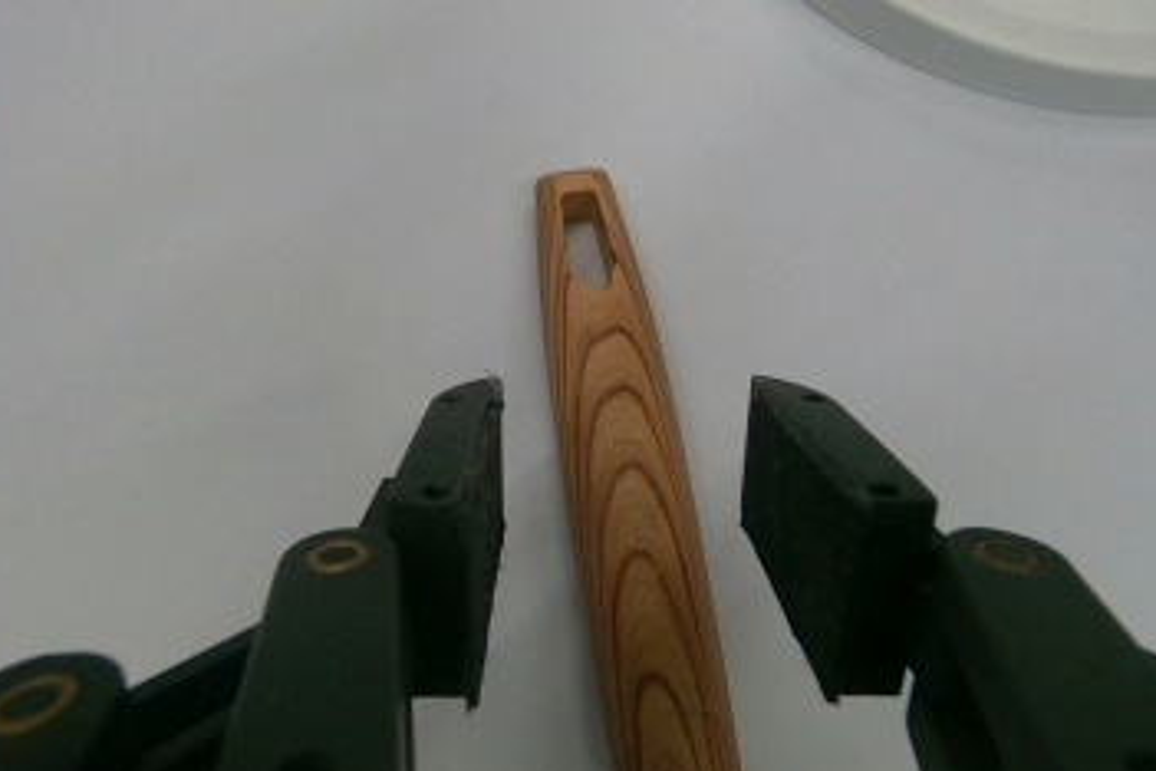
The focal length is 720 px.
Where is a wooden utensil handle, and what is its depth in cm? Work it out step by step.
Position in the image: (643, 581)
Edge pixels: (568, 493), (685, 473)
Apparent size = √((685 − 568)² + (493 − 473)²) = 119 px
Real size ≈ 2.1 cm
Depth = focal length × real size ÷ apparent size = 720 × 2.1 ÷ 119 = 12.7 cm
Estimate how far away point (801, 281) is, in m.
0.15
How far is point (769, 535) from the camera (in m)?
0.09
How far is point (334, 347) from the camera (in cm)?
14.7
